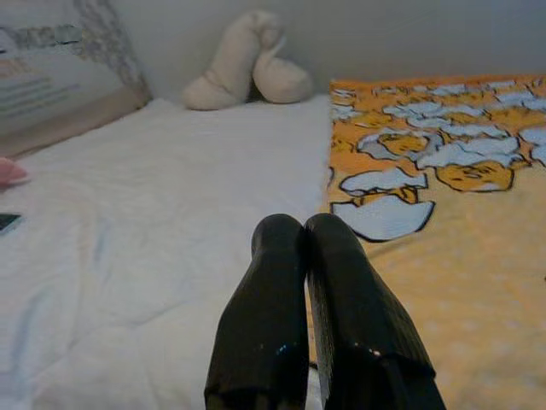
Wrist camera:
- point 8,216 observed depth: 59 centimetres
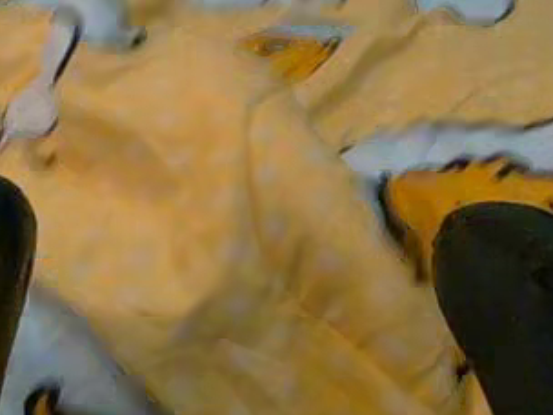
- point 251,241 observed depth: 35 centimetres
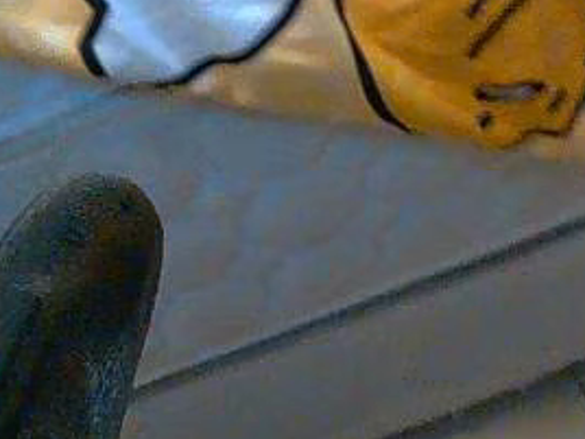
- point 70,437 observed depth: 8 centimetres
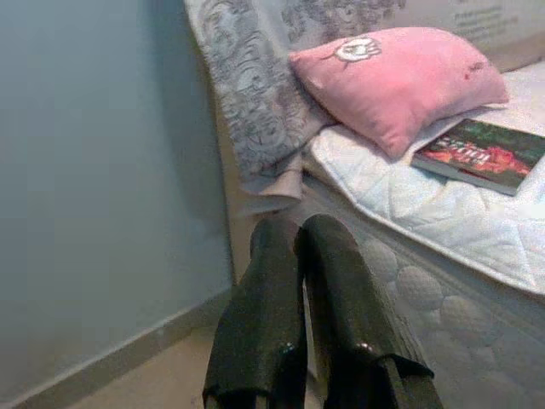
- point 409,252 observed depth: 48 centimetres
